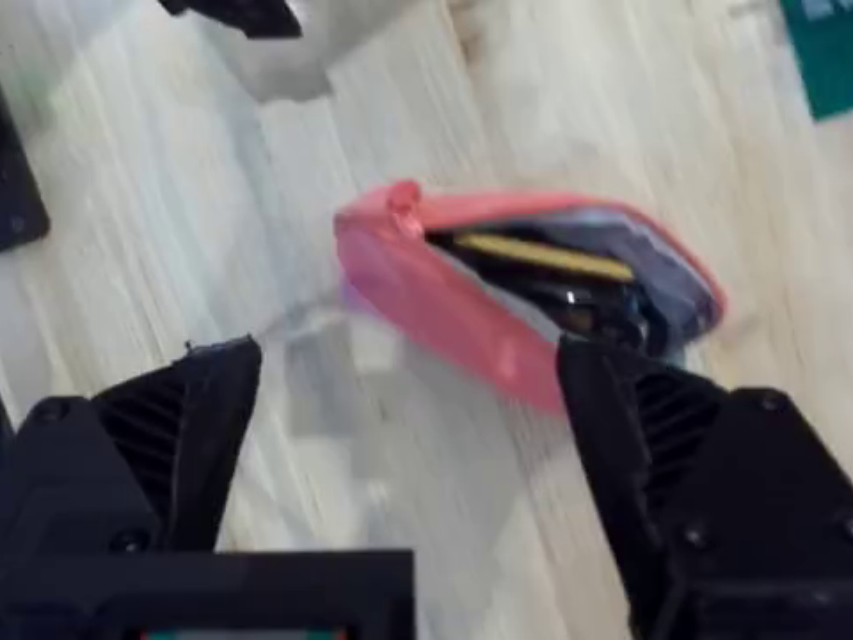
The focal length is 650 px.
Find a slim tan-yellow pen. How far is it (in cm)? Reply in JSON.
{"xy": [541, 255], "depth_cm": 38.9}
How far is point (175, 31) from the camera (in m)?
0.412
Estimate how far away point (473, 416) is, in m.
0.432
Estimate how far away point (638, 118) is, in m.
0.417
